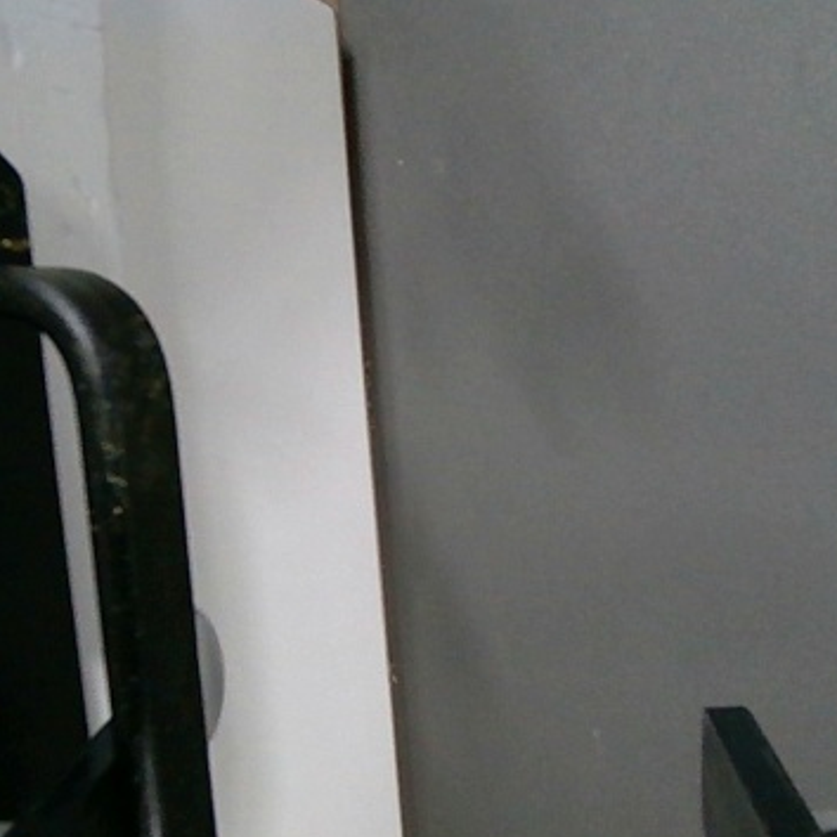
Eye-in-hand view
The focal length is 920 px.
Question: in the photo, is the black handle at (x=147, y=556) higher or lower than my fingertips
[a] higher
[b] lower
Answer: [a] higher

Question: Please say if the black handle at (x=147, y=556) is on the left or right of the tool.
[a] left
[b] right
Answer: [a] left

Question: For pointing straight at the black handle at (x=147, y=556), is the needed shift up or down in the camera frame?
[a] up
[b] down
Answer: [a] up

